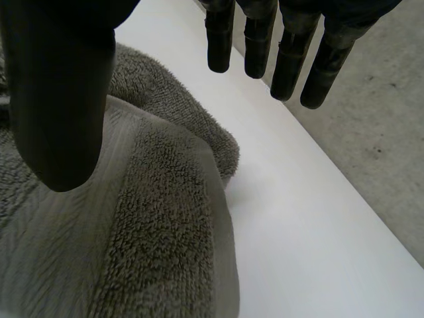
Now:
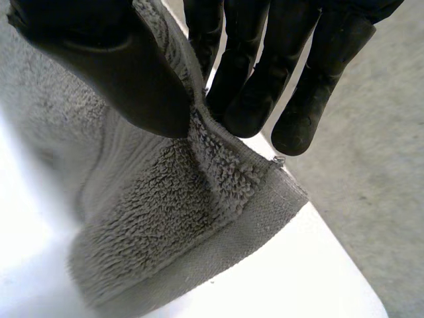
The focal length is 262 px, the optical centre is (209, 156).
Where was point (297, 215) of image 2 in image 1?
[391, 266]
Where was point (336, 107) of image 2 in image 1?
out of view
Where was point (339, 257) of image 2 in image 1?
out of view
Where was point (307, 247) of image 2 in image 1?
out of view
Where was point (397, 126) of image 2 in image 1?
out of view
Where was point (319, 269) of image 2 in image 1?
out of view
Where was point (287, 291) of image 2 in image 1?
out of view
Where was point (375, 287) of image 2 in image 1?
out of view
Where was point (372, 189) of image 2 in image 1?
out of view
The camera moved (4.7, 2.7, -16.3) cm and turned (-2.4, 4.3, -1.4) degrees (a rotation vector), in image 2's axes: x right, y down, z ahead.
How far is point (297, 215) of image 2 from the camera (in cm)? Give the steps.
In image 1: (391, 266)
Lens distortion: small
Without the rotation = (391, 266) rotated by (2.4, -4.3, 1.4) degrees = (358, 252)
Parallax in x = 358 - 297 = 61 px
Pixels from centre = 358 - 209 = 149 px
Depth = (focal length * move right - pixels from centre * move ahead) / parallax = (262 * 4.7 - 149 * (-16.3)) / 61 = (1231.4 - (-2428.7)) / 61 = 3660.1 / 61 = 60.0 cm
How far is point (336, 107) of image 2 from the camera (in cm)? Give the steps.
In image 1: out of view, so can't triangulate
Depth: about 60.4 cm
